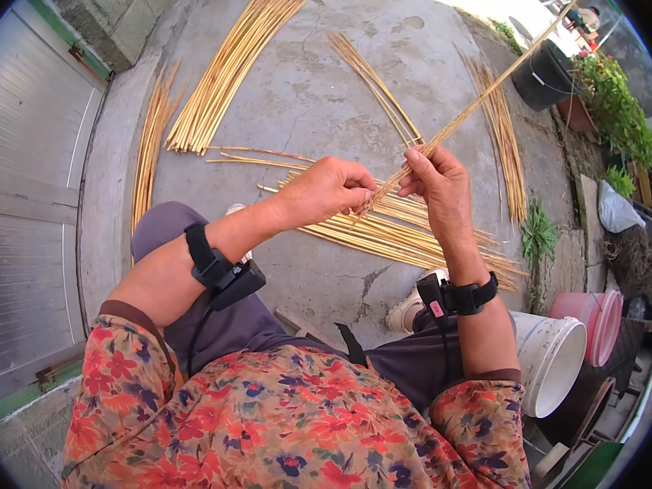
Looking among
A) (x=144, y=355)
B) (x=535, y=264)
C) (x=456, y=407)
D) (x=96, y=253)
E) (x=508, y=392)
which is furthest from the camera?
(x=535, y=264)

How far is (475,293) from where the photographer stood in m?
0.246

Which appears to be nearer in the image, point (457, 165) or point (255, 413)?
point (255, 413)

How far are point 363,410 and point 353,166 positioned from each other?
257 millimetres

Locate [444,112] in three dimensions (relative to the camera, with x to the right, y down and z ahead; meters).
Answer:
(0.457, -0.500, 0.783)

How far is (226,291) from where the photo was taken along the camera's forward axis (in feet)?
0.874

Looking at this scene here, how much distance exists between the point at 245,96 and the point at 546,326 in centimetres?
117.4

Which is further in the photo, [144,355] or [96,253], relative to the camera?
[96,253]

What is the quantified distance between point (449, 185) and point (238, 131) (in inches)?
26.13

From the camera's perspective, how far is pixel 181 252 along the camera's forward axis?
0.700 ft

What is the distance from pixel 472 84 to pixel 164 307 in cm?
131.7

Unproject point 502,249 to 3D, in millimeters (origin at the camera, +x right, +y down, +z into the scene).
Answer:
(673, 20, 785)

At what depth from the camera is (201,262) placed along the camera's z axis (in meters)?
0.220

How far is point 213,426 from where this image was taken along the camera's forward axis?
5.86 inches

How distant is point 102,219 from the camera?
0.571 meters

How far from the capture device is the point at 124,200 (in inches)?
23.22

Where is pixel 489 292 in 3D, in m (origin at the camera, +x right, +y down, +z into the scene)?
(0.189, 0.055, 0.241)

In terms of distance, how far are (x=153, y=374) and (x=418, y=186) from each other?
35.5 cm

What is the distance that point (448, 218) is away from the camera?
0.244 meters

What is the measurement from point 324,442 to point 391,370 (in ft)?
0.821

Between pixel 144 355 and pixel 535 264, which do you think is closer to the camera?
pixel 144 355

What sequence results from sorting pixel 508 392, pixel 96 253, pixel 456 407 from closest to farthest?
pixel 508 392 → pixel 456 407 → pixel 96 253

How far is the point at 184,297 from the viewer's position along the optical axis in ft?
0.735
